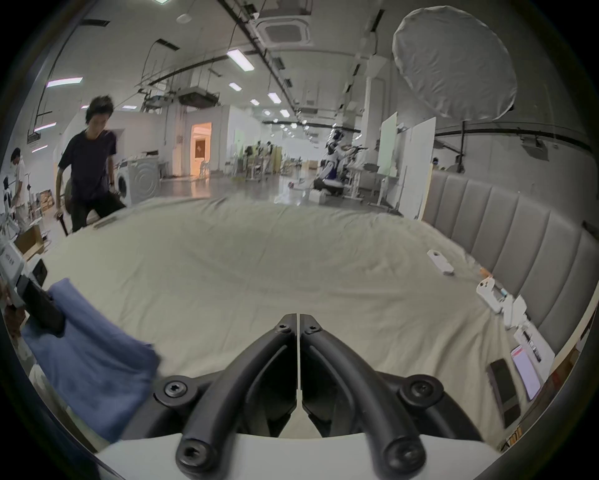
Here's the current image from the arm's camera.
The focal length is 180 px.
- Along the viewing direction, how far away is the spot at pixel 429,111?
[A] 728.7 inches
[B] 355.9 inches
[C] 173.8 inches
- [C] 173.8 inches
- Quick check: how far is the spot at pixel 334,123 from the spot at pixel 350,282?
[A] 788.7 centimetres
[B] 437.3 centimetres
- [A] 788.7 centimetres
